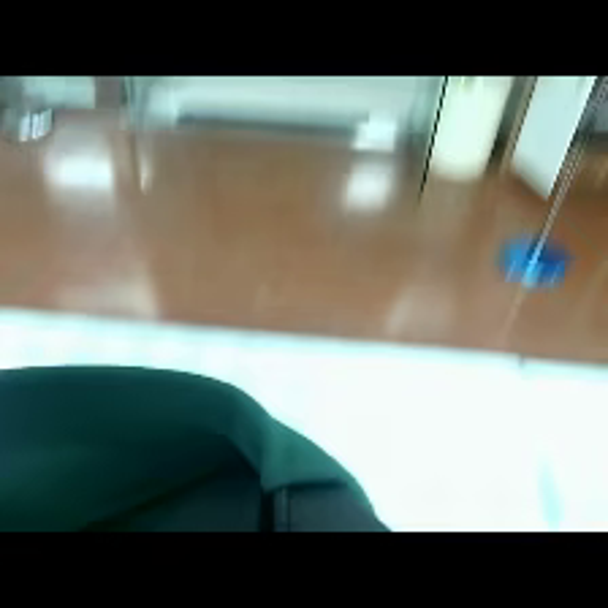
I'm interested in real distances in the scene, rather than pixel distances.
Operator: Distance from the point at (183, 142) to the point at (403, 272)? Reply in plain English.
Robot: Estimated: 56.1 cm.
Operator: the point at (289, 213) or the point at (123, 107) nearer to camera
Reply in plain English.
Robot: the point at (289, 213)
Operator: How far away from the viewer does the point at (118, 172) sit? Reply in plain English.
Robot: The depth is 119.8 cm.
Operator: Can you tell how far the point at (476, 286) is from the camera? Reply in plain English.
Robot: Roughly 99.7 cm.
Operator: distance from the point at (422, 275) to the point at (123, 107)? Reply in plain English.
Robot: About 78.7 cm, straight-line.
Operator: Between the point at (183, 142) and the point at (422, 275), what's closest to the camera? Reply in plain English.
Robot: That would be the point at (422, 275).
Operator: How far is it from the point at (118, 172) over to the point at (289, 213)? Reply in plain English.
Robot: My estimate is 34.8 cm.
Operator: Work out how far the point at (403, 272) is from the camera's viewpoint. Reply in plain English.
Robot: The point at (403, 272) sits about 101.5 cm away.
